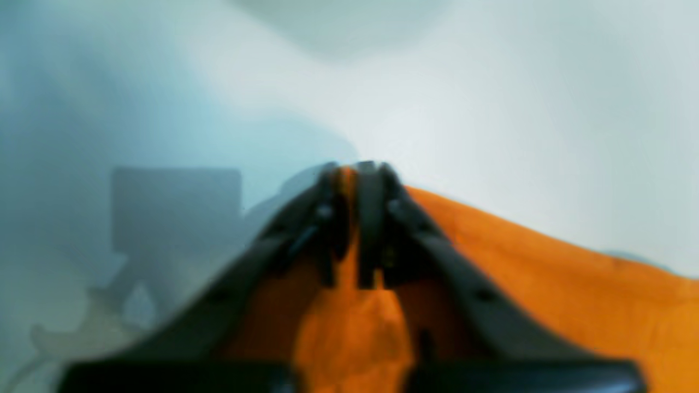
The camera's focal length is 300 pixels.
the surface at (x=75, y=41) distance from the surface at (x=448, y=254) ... 15.0 cm
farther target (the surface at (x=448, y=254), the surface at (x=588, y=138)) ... the surface at (x=588, y=138)
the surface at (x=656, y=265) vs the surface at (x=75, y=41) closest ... the surface at (x=75, y=41)
